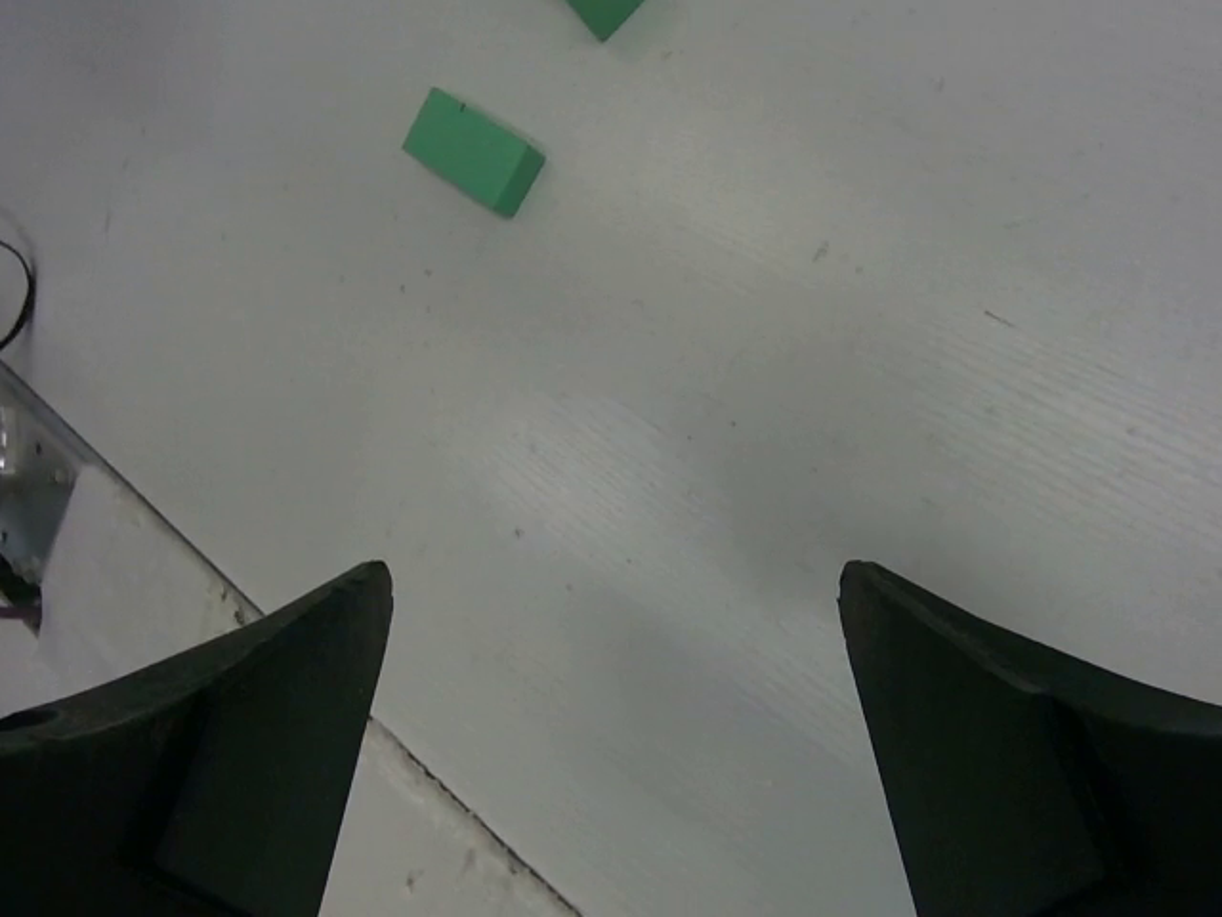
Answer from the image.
### Verify: width of the block at <472, 151> > 7 centimeters?
no

